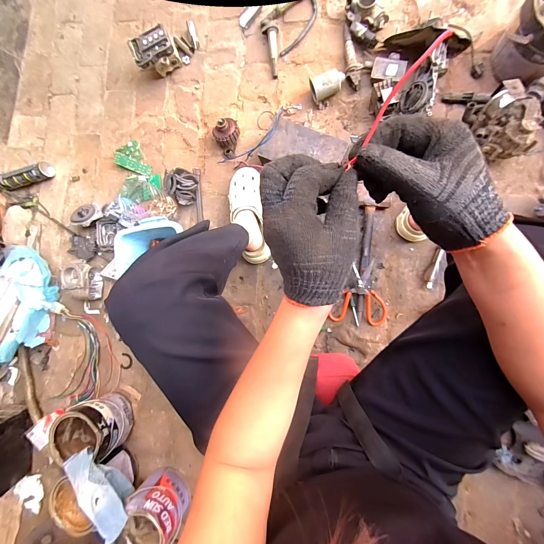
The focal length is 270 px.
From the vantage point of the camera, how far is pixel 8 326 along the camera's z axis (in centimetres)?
83.0

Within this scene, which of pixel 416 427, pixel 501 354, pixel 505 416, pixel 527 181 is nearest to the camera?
pixel 501 354

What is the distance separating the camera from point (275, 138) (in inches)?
29.33

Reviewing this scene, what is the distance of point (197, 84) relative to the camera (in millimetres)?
838

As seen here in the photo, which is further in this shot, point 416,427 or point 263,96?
point 263,96

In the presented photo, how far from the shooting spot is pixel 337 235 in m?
0.226

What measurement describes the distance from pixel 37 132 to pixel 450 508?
145.5 centimetres

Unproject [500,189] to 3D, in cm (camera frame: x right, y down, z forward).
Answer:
(59.0, -21.4, 70.4)

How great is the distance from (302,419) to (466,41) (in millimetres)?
962

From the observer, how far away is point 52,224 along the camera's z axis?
3.084ft

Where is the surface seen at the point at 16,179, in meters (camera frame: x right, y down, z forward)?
(-0.847, -0.307, 0.903)

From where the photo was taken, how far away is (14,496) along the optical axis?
0.947 meters

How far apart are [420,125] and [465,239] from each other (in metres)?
0.100

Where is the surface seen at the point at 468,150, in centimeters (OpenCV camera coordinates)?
(15.1, -9.3, 20.9)

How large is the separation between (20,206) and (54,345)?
0.500 metres

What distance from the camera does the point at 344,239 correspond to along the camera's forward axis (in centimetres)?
22.8

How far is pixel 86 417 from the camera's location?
29.70 inches

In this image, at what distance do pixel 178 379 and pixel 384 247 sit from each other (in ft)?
1.996

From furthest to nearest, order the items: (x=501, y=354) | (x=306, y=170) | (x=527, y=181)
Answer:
1. (x=527, y=181)
2. (x=501, y=354)
3. (x=306, y=170)

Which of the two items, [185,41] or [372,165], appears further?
[185,41]

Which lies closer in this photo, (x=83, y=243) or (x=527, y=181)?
(x=527, y=181)

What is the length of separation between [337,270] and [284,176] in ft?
0.297

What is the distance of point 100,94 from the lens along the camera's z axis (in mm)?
898
